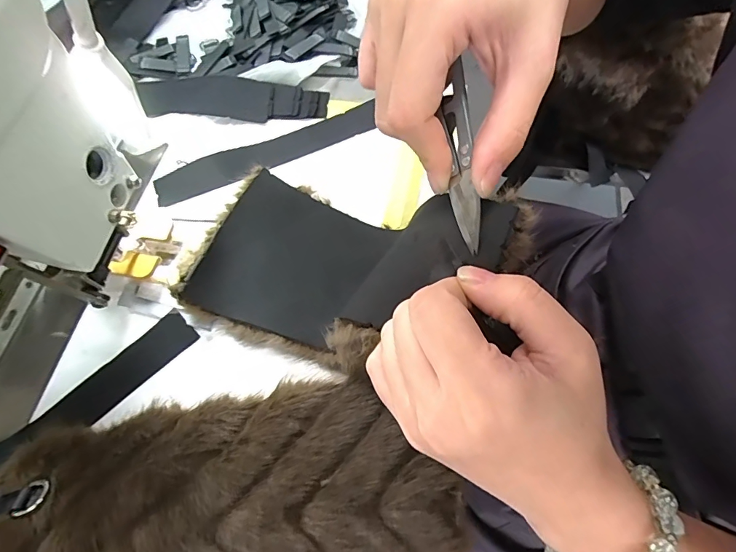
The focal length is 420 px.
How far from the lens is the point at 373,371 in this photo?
0.179 meters

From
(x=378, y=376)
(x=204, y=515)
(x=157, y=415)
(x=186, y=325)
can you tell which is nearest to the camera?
(x=378, y=376)

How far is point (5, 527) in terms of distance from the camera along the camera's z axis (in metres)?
0.238

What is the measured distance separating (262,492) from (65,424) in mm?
140

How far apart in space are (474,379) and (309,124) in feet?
1.021

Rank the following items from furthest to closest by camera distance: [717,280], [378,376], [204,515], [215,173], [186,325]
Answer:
[215,173]
[186,325]
[204,515]
[717,280]
[378,376]

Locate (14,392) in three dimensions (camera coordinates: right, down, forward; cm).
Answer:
(-24.3, 8.1, 30.5)

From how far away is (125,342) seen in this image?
0.307 m

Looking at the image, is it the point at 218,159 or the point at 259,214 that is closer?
the point at 259,214

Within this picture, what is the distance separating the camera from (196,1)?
1.489ft

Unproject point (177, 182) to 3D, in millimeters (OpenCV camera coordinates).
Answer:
(-156, -77, 358)

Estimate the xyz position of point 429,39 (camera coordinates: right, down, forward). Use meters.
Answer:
(0.022, -0.084, 0.147)

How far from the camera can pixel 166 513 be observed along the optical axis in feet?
0.764

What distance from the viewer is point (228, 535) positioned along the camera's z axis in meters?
0.233

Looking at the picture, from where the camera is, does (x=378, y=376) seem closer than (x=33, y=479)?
Yes

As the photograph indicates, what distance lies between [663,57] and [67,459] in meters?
0.666

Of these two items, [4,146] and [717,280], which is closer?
[4,146]

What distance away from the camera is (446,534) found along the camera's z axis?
0.226 meters

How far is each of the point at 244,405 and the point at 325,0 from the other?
380 millimetres

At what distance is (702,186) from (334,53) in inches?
12.71

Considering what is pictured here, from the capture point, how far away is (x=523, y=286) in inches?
5.78

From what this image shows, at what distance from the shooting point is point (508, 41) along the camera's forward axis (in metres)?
0.163
